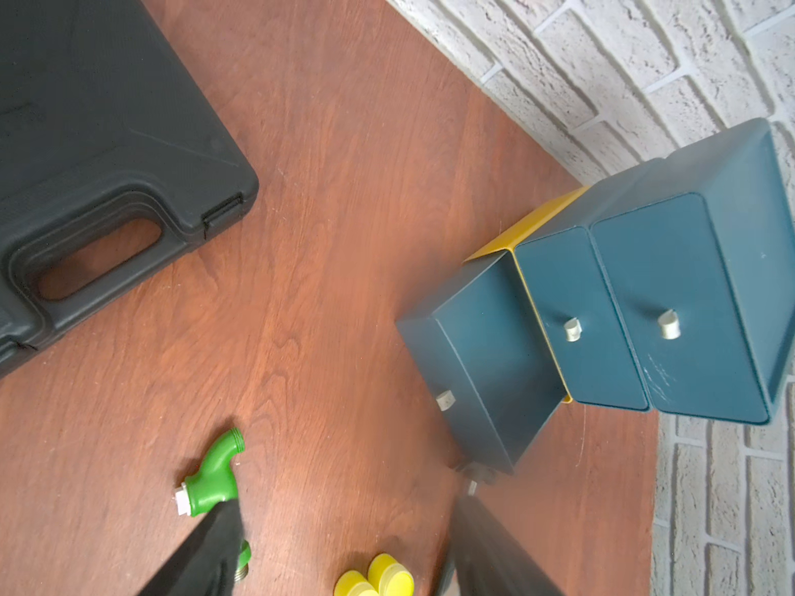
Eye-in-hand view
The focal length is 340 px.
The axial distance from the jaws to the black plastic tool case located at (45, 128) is 16.3 centimeters.
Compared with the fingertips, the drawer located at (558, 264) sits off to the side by 20.0 centimeters to the right.
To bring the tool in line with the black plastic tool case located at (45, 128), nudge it left.
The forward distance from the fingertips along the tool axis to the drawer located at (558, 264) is 24.9 centimeters.
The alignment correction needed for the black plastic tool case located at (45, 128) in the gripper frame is 17.8 centimeters to the left and 8.9 centimeters up.
